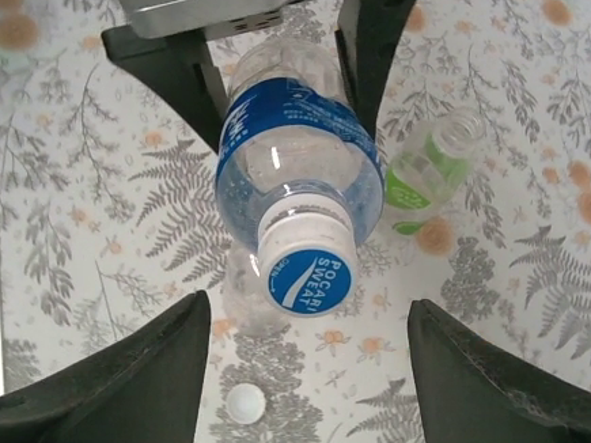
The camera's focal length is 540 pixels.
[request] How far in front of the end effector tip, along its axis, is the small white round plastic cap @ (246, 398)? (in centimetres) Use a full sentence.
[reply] The forward distance from the fingertips along the gripper's axis to the small white round plastic cap @ (246, 398) is 9.5 centimetres.
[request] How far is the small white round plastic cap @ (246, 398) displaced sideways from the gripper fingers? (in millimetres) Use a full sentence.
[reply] The left/right displacement of the small white round plastic cap @ (246, 398) relative to the tool tip is 53 millimetres to the left.
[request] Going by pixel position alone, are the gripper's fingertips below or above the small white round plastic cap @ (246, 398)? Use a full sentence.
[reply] In the frame, the gripper's fingertips are above the small white round plastic cap @ (246, 398).
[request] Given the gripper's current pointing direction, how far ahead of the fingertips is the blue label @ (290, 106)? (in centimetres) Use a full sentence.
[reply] The along-axis distance from the fingertips to the blue label @ (290, 106) works out to 7.7 centimetres.
